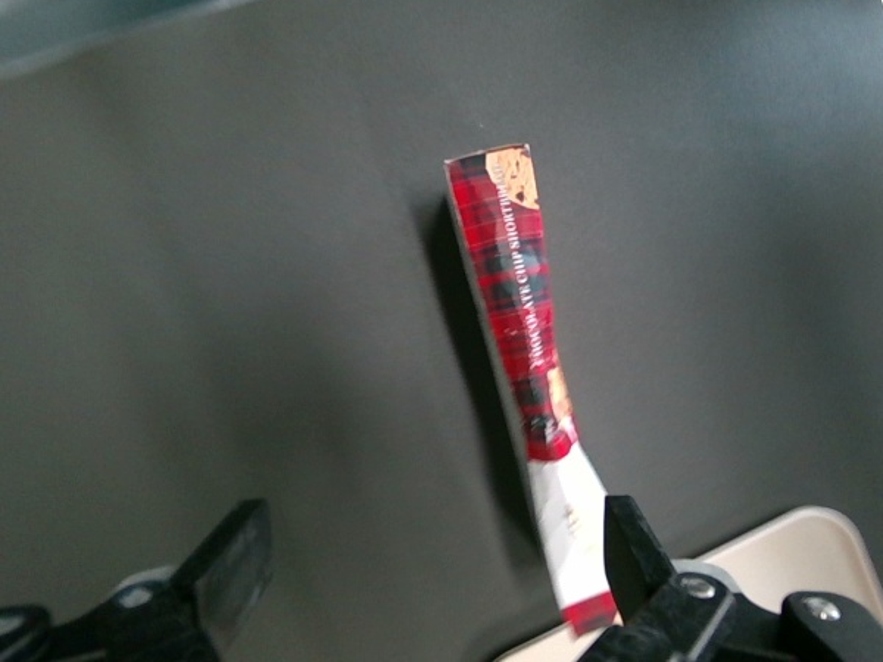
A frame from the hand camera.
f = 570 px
left or right for the red cookie box at pixel x=523, y=375
A: right
B: left
A: right

how much further does the gripper need to advance to be level with the red cookie box at pixel x=523, y=375
A: 0.034 meters
B: 0.107 meters
C: 0.019 meters
D: 0.060 meters
B: 0.107 meters

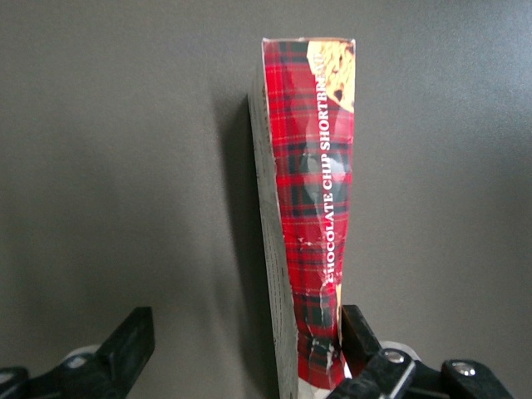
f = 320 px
left or right for the box at pixel x=320, y=217
A: left
B: right
B: right

